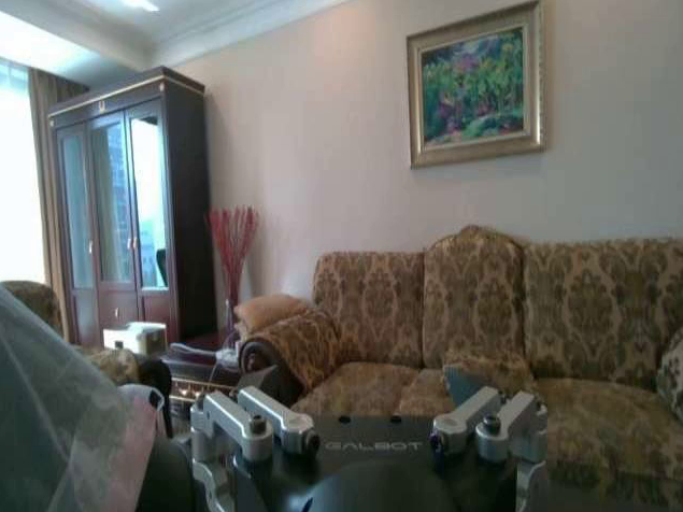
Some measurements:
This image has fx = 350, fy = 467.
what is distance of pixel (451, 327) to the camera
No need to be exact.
1.97 m
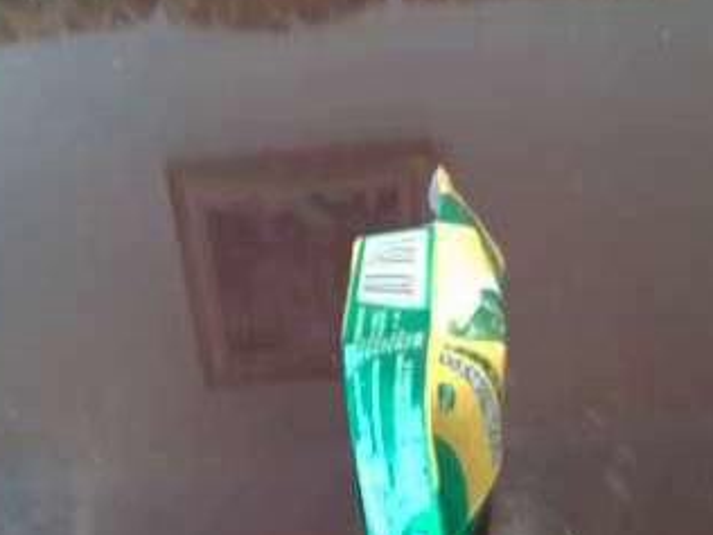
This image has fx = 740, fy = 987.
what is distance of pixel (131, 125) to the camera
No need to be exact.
0.52 m
